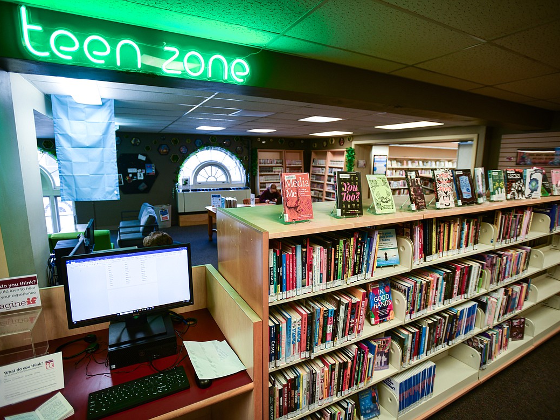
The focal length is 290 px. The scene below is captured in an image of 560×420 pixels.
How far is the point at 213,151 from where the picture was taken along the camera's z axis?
8842mm

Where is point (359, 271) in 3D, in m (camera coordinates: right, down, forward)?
(0.48, 0.37, 1.72)

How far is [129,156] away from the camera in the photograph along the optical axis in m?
7.65

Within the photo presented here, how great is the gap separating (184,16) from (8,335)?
1.83 metres

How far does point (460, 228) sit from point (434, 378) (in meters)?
1.26

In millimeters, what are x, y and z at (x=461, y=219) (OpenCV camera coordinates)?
(1399, 70, 2213)

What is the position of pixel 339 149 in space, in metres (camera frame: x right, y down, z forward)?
(1.76, -1.79, 8.42)

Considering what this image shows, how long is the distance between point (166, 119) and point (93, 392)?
4.57 meters

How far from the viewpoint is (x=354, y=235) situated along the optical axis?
5.43 feet

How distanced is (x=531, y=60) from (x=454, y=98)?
0.99 m

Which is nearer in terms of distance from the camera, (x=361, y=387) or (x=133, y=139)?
(x=361, y=387)

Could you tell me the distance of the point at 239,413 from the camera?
1.56m

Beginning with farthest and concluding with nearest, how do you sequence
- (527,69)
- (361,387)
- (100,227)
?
1. (100,227)
2. (527,69)
3. (361,387)

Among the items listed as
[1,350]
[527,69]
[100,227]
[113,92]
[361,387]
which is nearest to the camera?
[1,350]

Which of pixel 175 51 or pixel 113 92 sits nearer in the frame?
pixel 175 51

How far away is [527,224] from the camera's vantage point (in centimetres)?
276

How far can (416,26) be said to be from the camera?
5.25 ft

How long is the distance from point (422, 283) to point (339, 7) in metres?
1.76

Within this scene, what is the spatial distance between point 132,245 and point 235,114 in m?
3.20

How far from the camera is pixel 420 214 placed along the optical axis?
1837mm

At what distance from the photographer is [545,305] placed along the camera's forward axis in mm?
3556

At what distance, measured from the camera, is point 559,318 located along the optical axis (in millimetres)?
3293

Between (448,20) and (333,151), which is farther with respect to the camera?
(333,151)
